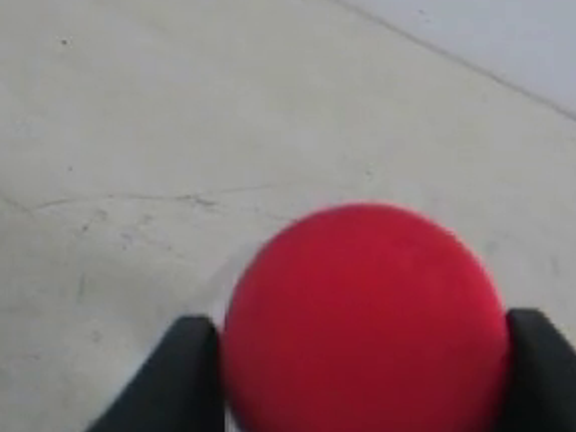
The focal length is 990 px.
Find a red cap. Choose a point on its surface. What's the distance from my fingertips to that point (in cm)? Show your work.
Where the fingertips would meet: pixel (353, 384), depth ≈ 12.0 cm
Red cap: pixel (364, 332), depth ≈ 10.4 cm
Forward = object depth - fingertip depth = 10.4 - 12.0 = -1.6 cm
Right of the fingertips ≈ 0.1 cm
Down from the fingertips ≈ -1.0 cm
Total distance = sqrt(forward^2 + right^2 + down^2) = sqrt((-1.6)^2 + 0.1^2 + (-1.0)^2) = 1.9 cm
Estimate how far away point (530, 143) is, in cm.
41.5
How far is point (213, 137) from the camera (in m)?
0.381
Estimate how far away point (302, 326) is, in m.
0.105
